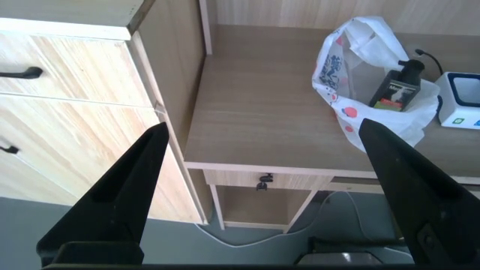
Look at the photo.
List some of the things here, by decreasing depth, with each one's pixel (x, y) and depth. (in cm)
- wooden drawer cabinet: [237, 199]; 106.2 cm
- white plastic bag: [352, 62]; 63.5 cm
- white electronic device: [460, 93]; 52.9 cm
- black bottle: [398, 88]; 49.6 cm
- wooden drawer cabinet: [80, 82]; 38.9 cm

